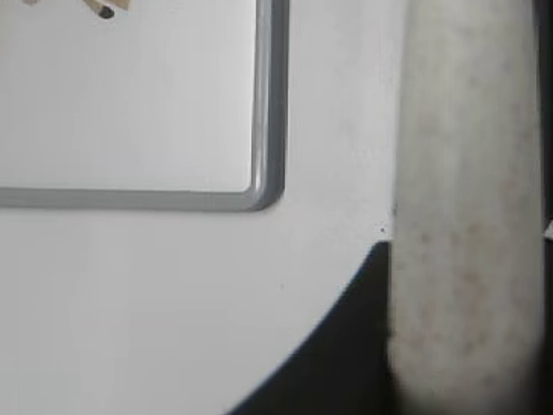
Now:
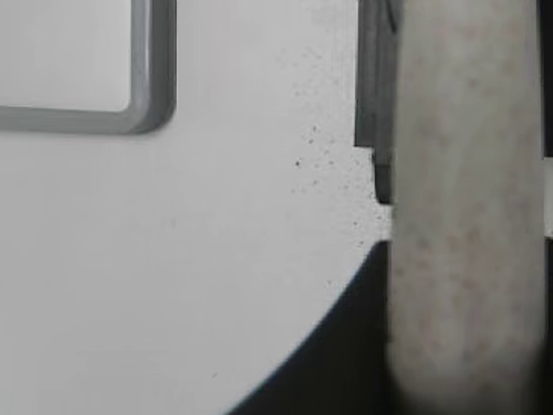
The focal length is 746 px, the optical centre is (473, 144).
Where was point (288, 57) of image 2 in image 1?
[376, 143]
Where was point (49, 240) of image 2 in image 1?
[180, 301]
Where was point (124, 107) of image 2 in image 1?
[246, 188]
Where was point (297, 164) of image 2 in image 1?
[384, 232]
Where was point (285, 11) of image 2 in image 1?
[374, 106]
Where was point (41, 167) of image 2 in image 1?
[177, 240]
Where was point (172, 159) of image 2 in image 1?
[282, 231]
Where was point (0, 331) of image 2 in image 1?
[137, 381]
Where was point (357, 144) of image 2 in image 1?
hidden
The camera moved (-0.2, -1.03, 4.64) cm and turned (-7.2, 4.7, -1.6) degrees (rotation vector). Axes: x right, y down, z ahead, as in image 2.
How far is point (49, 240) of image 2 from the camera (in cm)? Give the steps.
Same point in image 1: (180, 301)
Lens distortion: small
Without the rotation = (180, 301) rotated by (7.2, -4.7, 1.6) degrees = (110, 200)
Parallax in x = 110 − 49 = 61 px
Pixels from centre = 110 − 473 = -363 px
Depth = (focal length × move right − pixels from centre × move ahead) / parallax = (746 × (-0.2) − (-363) × 4.64) / 61 = (-149.2 − (-1684.32)) / 61 = 1535.12 / 61 = 25.2 cm
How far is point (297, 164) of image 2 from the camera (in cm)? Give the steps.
Same point in image 1: (384, 232)
Lens distortion: small
Without the rotation = (384, 232) rotated by (7.2, -4.7, 1.6) degrees = (321, 135)
Parallax in y = 135 − 164 = -29 px
Pixels from centre = 135 − 144 = -9 px
Depth = (focal length × move down − pixels from centre × move ahead) / parallax = (746 × (-1.03) − (-9) × 4.64) / (-29) = (-768.38 − (-41.76)) / (-29) = -726.62 / (-29) = 25.1 cm
